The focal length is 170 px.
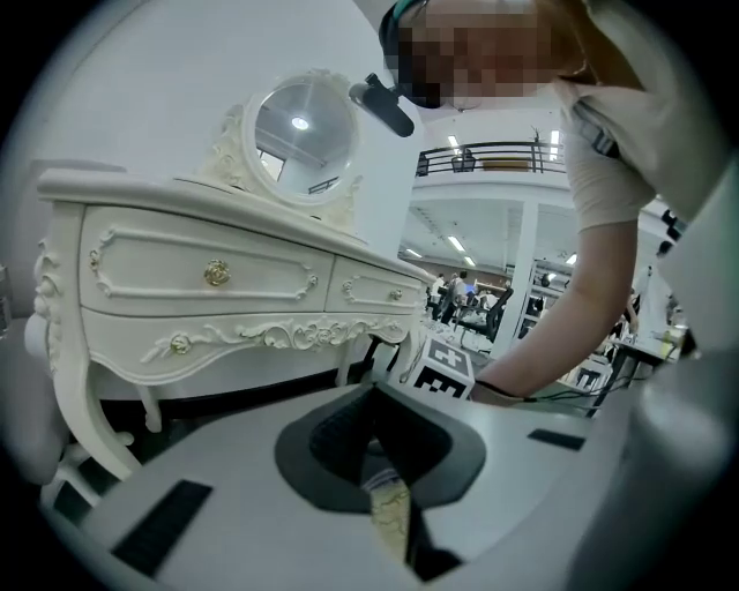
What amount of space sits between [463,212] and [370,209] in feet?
10.984

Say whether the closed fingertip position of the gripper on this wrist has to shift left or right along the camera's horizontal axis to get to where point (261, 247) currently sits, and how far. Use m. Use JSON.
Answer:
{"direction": "left", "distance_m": 0.162}

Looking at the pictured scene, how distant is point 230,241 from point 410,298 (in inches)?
19.32

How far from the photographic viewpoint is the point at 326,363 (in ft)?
3.142

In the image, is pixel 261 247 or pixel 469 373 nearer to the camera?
pixel 469 373

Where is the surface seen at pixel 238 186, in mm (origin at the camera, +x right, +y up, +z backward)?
(-418, 351, -428)

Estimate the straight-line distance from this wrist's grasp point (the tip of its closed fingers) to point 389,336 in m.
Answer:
0.433

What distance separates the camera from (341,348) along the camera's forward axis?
3.263ft

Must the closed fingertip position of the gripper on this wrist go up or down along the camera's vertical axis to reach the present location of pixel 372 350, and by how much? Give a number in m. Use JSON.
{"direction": "down", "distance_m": 0.242}

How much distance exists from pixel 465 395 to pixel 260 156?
82.4 centimetres

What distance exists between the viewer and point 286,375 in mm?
781

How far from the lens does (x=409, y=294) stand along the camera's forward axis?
54.3 cm

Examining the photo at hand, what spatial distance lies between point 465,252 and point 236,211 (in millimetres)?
5771

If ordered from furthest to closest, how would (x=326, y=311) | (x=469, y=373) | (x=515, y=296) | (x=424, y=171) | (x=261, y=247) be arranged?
(x=424, y=171)
(x=515, y=296)
(x=326, y=311)
(x=261, y=247)
(x=469, y=373)

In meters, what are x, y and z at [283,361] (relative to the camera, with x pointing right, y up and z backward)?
(-0.406, -0.319, -0.754)

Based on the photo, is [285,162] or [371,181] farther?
[371,181]

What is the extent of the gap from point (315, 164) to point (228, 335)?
0.752m

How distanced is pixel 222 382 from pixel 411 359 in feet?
2.645

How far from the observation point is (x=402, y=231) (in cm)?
116.2

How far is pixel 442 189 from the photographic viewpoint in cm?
273.8

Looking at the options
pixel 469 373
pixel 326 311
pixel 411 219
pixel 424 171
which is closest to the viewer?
pixel 469 373

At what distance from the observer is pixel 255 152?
42.3cm

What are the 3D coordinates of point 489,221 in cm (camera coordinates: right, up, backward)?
(260.6, 160.9, -316.6)

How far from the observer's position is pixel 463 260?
15.963ft

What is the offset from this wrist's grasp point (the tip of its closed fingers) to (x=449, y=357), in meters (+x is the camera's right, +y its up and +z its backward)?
(0.086, -0.019, -0.076)

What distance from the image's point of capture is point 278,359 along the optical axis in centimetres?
73.5

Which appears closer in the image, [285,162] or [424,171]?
[285,162]
